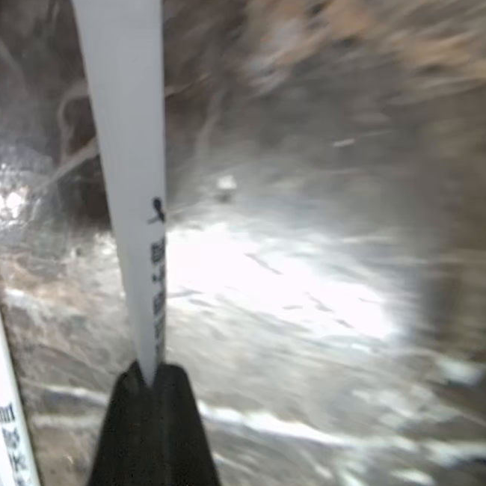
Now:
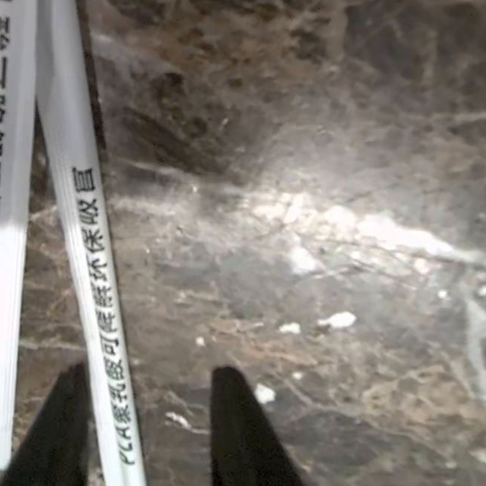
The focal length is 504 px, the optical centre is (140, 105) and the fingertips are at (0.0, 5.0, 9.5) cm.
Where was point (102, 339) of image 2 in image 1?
out of view
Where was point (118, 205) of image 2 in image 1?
[39, 422]
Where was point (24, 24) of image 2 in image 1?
out of view
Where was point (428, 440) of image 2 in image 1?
out of view
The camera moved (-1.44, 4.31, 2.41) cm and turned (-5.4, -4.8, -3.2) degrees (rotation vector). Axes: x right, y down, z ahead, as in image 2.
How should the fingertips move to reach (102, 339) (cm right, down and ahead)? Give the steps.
Match in image 1: out of view, so can't triangulate
Estimated depth ~ 12.7 cm
Right of the camera ~ -1.0 cm
Down from the camera ~ 5.5 cm
Offset = (right, down, depth) - fingertips = (-1.0, 5.5, 12.7) - (0.0, 5.0, 9.5) = (-1.0, 0.5, 3.2) cm
Between the fingers? no
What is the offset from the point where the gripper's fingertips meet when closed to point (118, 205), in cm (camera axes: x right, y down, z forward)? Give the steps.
Match in image 1: (39, 422)
Lens distortion: small, but non-square pixels can throw off triangulation
Estimated depth ~ 12.0 cm
Right of the camera ~ -0.5 cm
Down from the camera ~ 2.2 cm
Offset = (right, down, depth) - fingertips = (-0.5, 2.2, 12.0) - (0.0, 5.0, 9.5) = (-0.5, -2.8, 2.5) cm
Between the fingers? no
